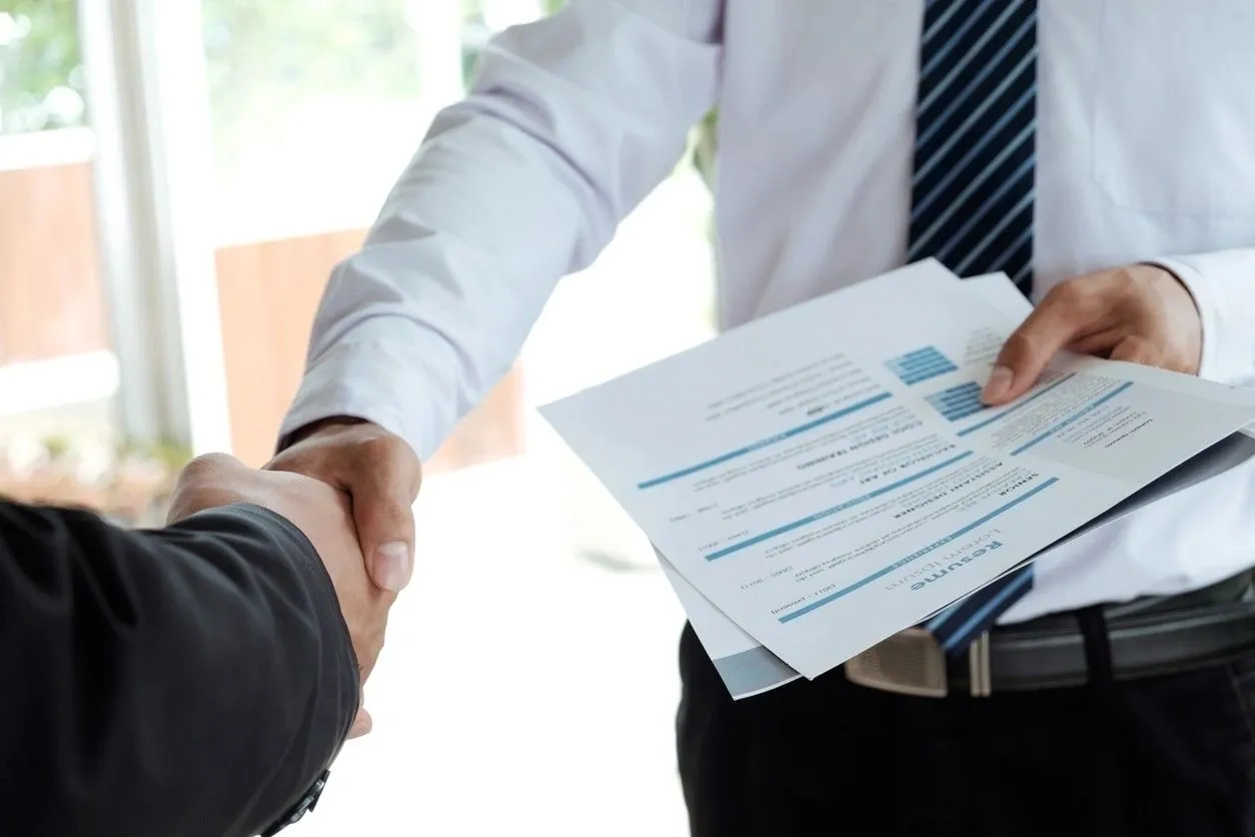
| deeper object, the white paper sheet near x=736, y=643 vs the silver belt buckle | silver belt buckle |
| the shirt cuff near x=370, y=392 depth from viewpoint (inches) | 46 |
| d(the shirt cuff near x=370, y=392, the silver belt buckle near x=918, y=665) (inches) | 15 |
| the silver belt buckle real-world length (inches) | 4 |
